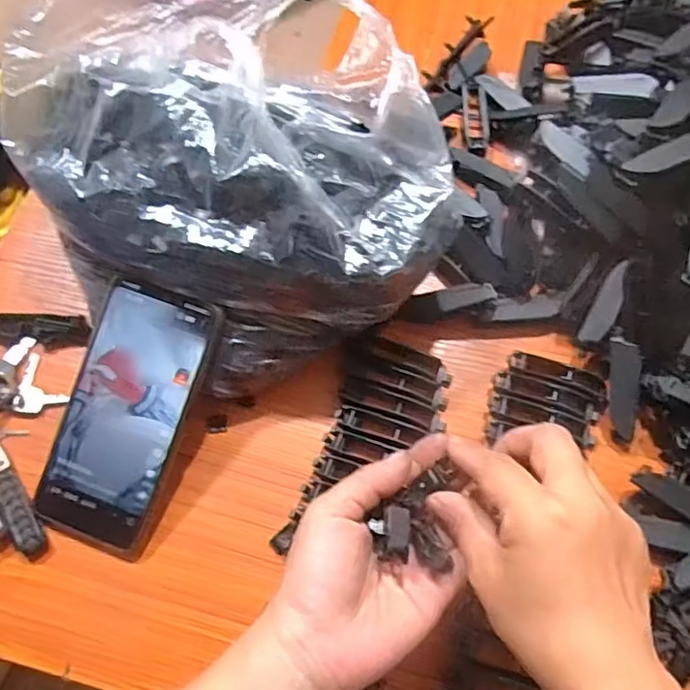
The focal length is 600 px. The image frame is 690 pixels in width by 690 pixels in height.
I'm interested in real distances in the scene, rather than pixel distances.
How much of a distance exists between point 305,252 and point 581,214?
0.22 m

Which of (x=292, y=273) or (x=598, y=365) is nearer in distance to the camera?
(x=292, y=273)

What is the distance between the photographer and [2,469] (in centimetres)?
39.7

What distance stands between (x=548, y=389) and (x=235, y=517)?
0.23 m

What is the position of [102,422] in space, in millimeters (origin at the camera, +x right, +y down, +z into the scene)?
(-156, 50, 388)

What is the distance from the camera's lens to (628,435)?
411 mm

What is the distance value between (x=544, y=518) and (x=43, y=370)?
0.36 metres

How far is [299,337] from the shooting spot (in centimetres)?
39.6

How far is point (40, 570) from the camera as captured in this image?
1.246 feet

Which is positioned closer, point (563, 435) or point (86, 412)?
point (563, 435)

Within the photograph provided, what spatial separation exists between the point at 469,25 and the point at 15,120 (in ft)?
1.39

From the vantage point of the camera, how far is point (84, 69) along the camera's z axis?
386 mm

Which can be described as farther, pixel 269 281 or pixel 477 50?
pixel 477 50

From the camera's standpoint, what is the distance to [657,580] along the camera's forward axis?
36.8 centimetres

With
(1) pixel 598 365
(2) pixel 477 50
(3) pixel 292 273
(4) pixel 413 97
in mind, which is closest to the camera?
(3) pixel 292 273

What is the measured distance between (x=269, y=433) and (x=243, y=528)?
6.6 cm

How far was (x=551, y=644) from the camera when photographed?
0.784ft

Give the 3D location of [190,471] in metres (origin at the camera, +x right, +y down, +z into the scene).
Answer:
(-0.105, 0.086, 0.409)

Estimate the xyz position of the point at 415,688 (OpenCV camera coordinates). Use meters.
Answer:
(0.041, 0.201, 0.349)

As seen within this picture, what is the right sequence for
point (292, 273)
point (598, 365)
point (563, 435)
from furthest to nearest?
point (598, 365), point (292, 273), point (563, 435)

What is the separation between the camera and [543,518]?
249 mm

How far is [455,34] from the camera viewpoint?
59.2cm

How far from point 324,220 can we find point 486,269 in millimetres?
155
